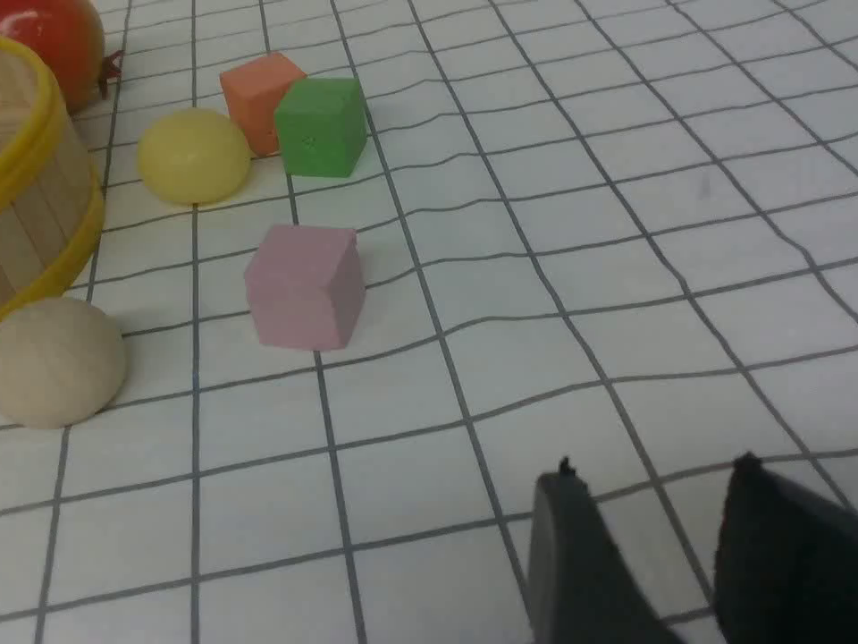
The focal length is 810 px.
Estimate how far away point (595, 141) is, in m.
0.393
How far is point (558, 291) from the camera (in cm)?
32.7
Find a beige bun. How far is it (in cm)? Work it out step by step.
Position in the image: (53, 361)
Edges: (26, 306), (83, 420)
Apparent size = sqrt((83 - 26)**2 + (420 - 306)**2) = 127 px
Real size ~ 4.9 cm
Depth = focal length * real size / apparent size = 810 * 4.9 / 127 = 31.3 cm
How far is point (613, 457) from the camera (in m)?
0.268
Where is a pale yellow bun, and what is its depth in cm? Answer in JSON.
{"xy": [192, 156], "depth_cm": 39.5}
